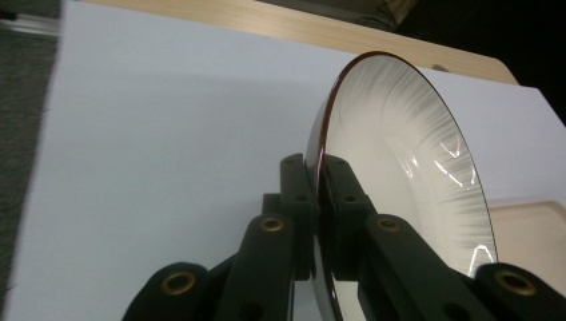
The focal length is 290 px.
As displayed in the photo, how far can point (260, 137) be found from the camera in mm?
276

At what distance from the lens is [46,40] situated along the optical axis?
0.916m

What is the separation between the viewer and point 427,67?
0.500 metres

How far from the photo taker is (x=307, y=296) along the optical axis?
0.753 feet

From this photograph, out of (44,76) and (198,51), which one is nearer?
(198,51)

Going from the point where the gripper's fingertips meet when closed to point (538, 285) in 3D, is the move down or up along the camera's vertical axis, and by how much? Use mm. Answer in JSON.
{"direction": "down", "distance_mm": 17}

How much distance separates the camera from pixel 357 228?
7.5cm

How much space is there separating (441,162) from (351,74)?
105 millimetres

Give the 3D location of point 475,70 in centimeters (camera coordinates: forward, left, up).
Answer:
(56.9, -38.5, 17.7)

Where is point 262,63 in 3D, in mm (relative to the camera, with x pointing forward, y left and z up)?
(322, 22, 107)

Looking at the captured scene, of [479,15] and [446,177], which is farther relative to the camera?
[479,15]

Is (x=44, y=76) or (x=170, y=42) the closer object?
(x=170, y=42)

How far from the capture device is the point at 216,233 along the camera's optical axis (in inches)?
8.64

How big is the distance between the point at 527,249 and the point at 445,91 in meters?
0.239

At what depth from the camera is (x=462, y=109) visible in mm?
439

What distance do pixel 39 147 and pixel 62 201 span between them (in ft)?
0.147

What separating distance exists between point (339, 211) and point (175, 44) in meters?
0.278

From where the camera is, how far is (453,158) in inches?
7.90

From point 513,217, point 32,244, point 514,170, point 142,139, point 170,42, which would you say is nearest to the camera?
point 32,244

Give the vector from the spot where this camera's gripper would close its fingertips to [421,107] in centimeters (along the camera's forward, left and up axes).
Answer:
(6.9, -7.7, 3.9)

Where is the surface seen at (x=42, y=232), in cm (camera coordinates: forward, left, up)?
(18.2, 15.3, -4.6)

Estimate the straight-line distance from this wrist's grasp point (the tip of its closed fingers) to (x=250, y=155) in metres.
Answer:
0.154

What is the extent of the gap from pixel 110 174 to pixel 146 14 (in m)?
0.180

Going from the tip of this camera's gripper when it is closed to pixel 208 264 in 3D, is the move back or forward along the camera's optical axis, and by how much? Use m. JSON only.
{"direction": "forward", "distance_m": 0.095}

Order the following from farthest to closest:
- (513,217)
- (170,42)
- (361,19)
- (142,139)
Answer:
(361,19) > (513,217) > (170,42) > (142,139)

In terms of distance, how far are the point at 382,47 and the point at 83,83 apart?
42.6cm

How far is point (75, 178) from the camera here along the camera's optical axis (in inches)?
7.98
